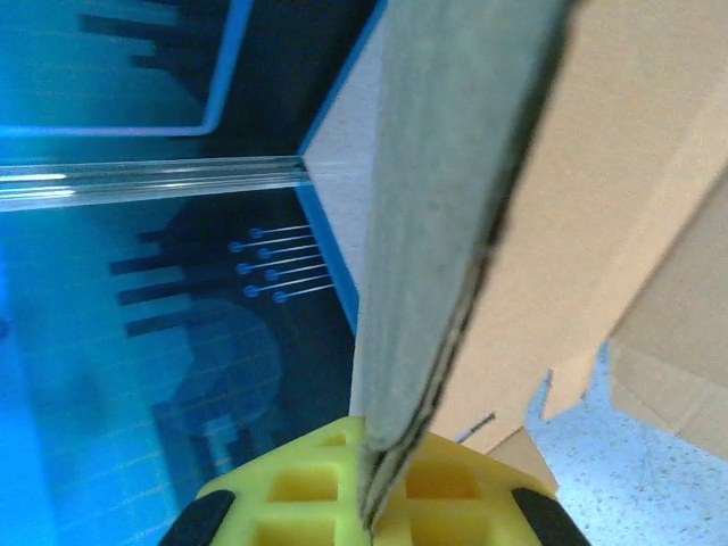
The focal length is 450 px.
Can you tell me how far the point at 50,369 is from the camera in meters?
0.497

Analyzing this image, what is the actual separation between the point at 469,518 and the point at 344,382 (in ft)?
2.009

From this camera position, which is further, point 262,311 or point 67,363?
point 262,311

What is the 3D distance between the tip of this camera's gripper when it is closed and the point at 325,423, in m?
0.554

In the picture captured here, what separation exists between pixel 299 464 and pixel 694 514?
39.3 centimetres

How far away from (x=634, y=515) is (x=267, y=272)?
0.524 metres

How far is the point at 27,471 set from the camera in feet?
1.485

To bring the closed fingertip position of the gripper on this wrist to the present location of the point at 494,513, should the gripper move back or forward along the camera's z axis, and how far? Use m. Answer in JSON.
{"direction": "back", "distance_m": 0.035}

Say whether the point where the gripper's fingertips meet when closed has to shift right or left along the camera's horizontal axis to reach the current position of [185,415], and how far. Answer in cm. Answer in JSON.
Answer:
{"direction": "left", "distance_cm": 22.1}

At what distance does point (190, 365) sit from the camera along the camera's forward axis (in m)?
0.567

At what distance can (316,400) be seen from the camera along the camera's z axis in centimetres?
62.5

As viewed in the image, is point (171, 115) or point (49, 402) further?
point (171, 115)

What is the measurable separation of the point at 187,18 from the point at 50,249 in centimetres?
32.5

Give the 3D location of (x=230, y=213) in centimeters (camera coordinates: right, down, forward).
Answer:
(-20.9, -9.9, 68.7)

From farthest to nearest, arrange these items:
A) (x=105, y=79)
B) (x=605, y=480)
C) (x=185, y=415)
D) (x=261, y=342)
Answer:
(x=261, y=342), (x=185, y=415), (x=105, y=79), (x=605, y=480)

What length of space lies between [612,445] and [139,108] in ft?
2.018

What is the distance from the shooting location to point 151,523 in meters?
0.481

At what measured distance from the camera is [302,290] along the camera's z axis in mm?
688

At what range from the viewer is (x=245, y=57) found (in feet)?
1.721

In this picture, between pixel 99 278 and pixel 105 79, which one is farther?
pixel 99 278

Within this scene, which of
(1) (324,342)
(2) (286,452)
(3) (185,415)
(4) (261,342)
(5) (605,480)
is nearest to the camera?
(2) (286,452)

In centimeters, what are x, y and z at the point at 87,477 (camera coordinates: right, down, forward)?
(-29.9, 21.4, 47.2)

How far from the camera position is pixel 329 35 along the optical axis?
54.3cm

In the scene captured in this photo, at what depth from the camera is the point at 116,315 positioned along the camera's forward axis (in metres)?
0.551

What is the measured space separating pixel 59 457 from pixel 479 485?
1.815 feet

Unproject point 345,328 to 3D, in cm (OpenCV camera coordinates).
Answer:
(-3.2, 7.9, 69.6)

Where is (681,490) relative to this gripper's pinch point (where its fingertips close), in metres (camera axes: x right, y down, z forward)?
(0.238, 0.127, 0.241)
